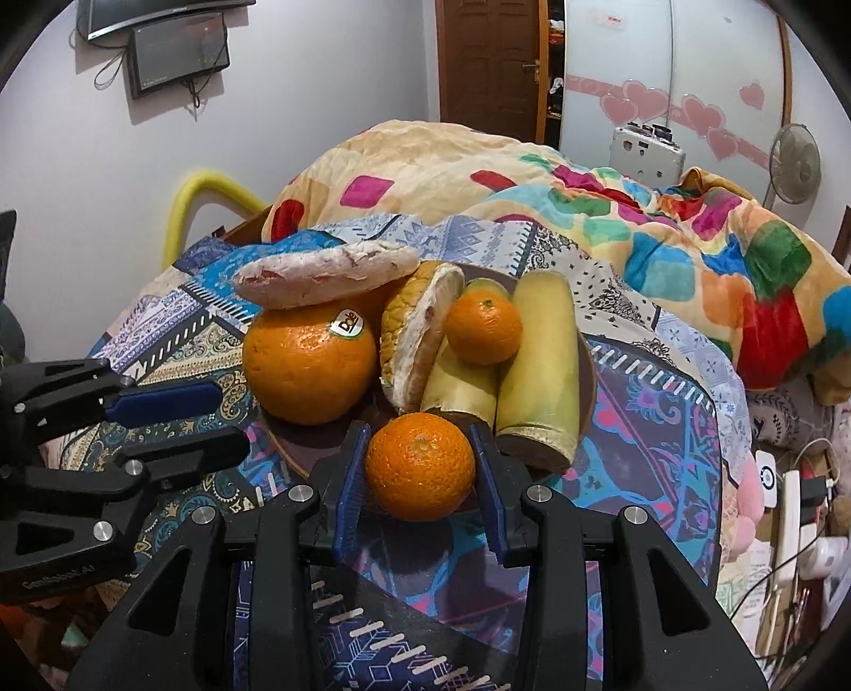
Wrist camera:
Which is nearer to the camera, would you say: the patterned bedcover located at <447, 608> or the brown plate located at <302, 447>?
The patterned bedcover
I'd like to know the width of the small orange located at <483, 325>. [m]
Roughly 0.033 m
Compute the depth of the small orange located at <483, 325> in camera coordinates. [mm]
Roughly 131 mm
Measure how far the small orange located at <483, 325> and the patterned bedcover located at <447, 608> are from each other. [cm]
Roughly 11.9 cm
